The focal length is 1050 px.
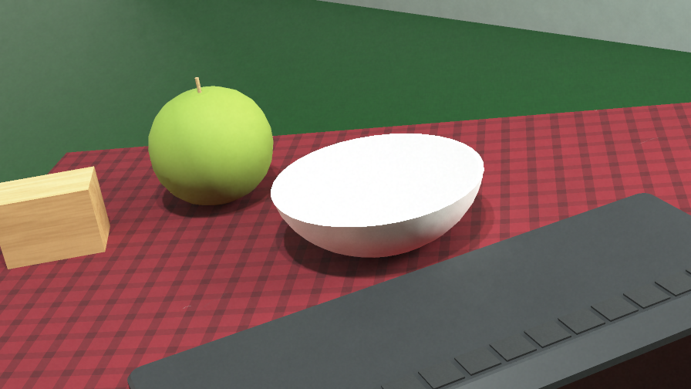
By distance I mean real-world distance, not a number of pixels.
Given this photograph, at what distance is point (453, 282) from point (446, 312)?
0.095 feet

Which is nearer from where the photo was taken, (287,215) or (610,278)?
(610,278)

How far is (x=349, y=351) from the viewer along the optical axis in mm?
511

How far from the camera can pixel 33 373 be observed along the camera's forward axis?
55.7 cm

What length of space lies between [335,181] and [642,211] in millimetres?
192

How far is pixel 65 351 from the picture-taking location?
0.57m

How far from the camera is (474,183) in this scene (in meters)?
0.60

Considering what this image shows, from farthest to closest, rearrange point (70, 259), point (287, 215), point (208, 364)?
point (70, 259)
point (287, 215)
point (208, 364)

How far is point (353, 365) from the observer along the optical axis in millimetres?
500

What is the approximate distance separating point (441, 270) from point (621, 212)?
113mm

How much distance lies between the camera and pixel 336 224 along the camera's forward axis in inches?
22.67

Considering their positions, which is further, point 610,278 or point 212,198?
point 212,198

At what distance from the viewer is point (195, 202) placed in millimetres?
696

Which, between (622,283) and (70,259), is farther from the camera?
(70,259)

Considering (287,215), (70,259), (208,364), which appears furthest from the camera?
(70,259)

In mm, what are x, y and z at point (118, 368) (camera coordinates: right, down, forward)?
(-118, 91, 549)

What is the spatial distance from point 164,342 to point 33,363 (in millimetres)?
71

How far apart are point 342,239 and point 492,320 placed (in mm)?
104

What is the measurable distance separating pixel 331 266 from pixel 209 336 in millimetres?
88

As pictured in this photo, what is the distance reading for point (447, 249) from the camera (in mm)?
613

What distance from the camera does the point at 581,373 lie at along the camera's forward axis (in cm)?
20.5

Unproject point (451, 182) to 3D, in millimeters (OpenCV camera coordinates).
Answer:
(66, -7, 652)

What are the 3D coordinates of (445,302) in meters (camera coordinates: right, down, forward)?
(0.051, 0.055, 0.539)
